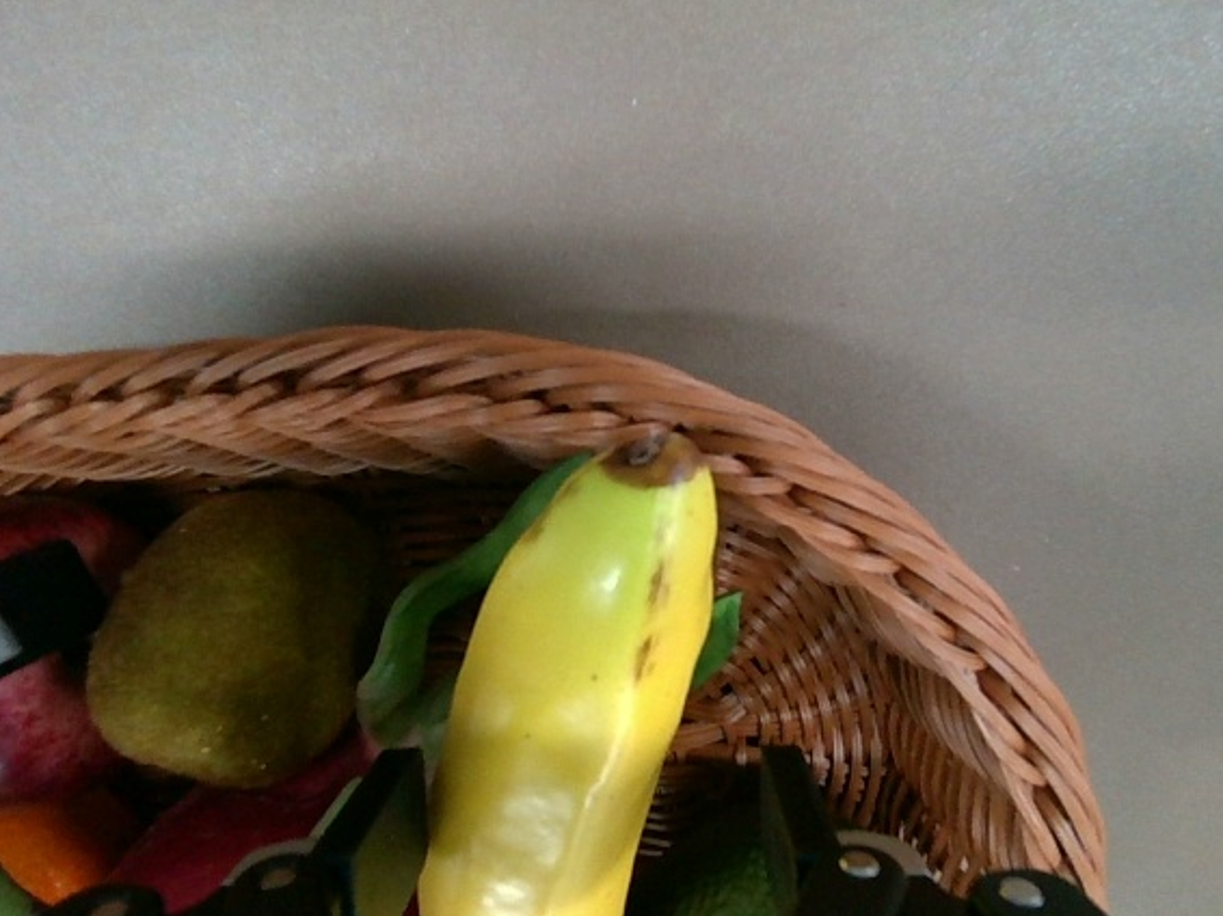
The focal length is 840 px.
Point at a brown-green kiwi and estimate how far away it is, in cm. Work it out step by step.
Pixel: (234, 636)
Edges: (195, 779), (274, 489)
Span in the image = √((274 - 195)² + (779 - 489)²) = 301 px
True span ≈ 6.2 cm
Depth = focal length · true span / span in the image = 840 · 6.2 / 301 = 17.3 cm
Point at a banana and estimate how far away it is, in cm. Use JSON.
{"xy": [567, 711], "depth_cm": 12.6}
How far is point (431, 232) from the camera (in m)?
0.202
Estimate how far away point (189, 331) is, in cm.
21.9
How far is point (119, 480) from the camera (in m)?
0.207
